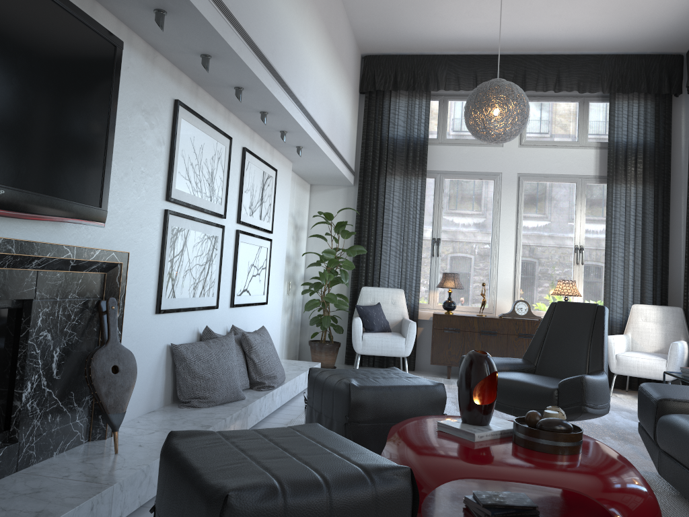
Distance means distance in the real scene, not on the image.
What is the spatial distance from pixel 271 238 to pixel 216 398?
1.88 meters

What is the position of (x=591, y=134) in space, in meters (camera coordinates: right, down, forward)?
(2.52, -1.02, 6.09)

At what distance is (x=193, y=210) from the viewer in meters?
3.33

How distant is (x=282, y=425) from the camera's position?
3.48m

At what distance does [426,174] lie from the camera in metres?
6.30

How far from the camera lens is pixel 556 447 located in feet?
6.77

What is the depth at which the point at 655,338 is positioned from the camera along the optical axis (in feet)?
17.9

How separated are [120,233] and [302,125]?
180 centimetres

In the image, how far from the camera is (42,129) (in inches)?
74.7

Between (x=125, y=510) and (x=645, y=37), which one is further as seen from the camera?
(x=645, y=37)

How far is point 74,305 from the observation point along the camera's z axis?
7.37 feet

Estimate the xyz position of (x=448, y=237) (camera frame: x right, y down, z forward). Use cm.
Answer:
(109, 4, 623)

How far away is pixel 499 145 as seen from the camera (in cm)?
621

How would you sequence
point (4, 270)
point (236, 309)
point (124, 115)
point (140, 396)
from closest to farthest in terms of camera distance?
point (4, 270) → point (124, 115) → point (140, 396) → point (236, 309)

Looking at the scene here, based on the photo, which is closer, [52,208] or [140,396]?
[52,208]

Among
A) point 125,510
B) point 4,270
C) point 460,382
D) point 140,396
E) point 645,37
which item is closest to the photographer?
point 4,270

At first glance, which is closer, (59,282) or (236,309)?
(59,282)

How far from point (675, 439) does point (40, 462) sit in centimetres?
253

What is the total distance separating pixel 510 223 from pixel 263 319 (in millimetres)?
2840

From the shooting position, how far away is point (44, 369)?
6.88ft

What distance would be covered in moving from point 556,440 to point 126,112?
216 centimetres

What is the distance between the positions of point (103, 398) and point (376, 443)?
1281 millimetres

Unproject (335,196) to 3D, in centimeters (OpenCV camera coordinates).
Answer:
(-10, -41, 645)
